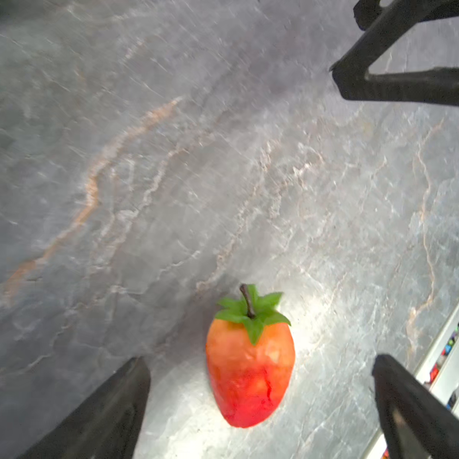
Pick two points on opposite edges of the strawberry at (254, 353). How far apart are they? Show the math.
Actual size ≈ 5.2 cm
Edge pixels: (206, 362), (294, 347)
Apparent size = √((294 - 206)² + (362 - 347)²) = 89 px
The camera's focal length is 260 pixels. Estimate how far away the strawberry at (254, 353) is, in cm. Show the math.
Distance from the camera = focal length × actual size / apparent size = 260 × 5.2 / 89 = 15.2 cm
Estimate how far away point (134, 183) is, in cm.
18.8
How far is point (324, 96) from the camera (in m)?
0.27
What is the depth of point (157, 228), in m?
0.19
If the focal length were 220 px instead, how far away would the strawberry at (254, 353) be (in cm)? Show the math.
Distance from the camera = focal length × actual size / apparent size = 220 × 5.2 / 89 = 12.9 cm
